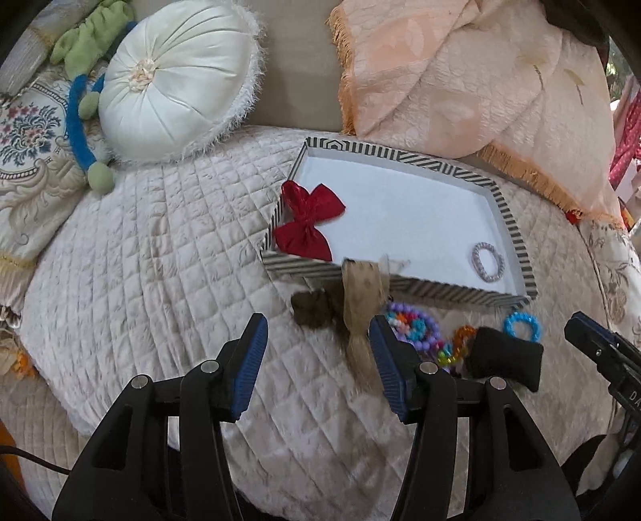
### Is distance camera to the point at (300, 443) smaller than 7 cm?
No

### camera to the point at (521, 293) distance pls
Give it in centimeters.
Approximately 23.6 cm

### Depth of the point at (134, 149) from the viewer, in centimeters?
Approximately 33.2 cm

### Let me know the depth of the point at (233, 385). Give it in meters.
Approximately 0.070 m

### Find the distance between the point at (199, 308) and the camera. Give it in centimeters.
Approximately 22.8 cm

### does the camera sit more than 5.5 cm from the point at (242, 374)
Yes

